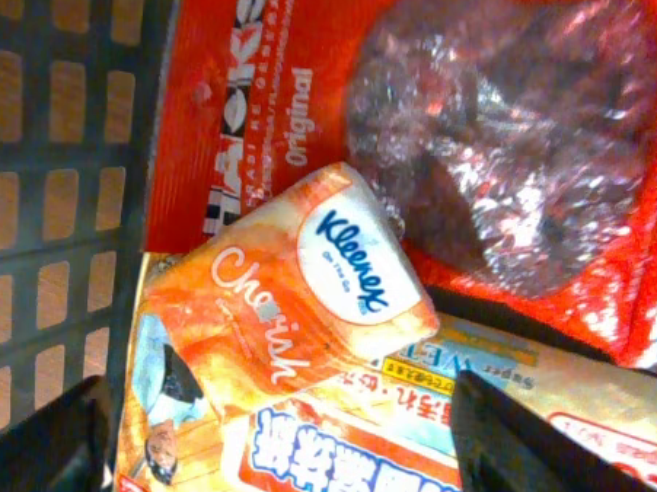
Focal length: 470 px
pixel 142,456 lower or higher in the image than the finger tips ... lower
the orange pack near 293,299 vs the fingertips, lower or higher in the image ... higher
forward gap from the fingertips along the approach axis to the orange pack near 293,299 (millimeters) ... 44
